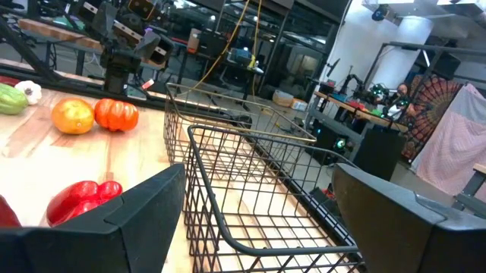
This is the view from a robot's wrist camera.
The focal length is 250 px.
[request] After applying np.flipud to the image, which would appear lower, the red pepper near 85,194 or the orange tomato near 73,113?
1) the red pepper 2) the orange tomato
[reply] 2
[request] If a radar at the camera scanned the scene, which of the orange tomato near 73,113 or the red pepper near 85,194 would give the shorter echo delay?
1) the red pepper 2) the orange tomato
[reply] 1
